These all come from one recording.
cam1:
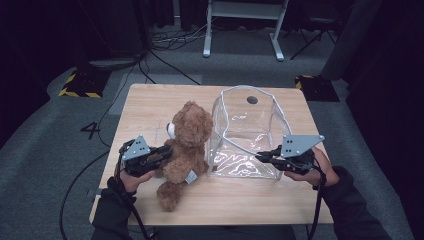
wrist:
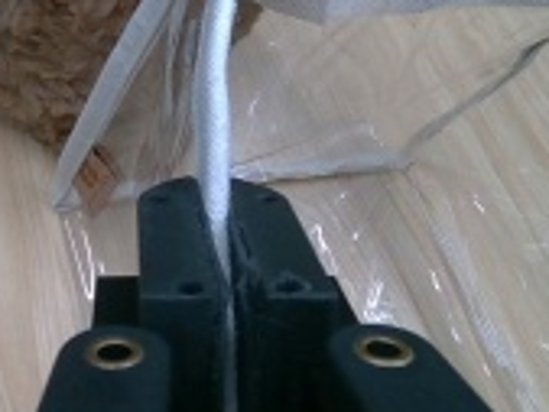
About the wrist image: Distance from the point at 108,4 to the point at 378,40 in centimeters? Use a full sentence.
Measured point to point, the point at 378,40 and the point at 108,4 are 22.7 centimeters apart.
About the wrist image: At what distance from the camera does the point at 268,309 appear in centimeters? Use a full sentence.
Along the camera's viewing axis, the point at 268,309 is 8.1 centimeters out.
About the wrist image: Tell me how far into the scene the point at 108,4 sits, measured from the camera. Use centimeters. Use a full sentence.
Seen from the camera, the point at 108,4 lies at a depth of 27.5 centimeters.
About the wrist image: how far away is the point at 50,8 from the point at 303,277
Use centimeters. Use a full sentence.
Measured in 3D, the distance from the point at 303,277 to the point at 50,8 is 23.1 centimeters.
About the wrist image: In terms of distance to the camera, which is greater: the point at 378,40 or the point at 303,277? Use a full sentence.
Out of the point at 378,40 and the point at 303,277, the one further from the camera is the point at 378,40.
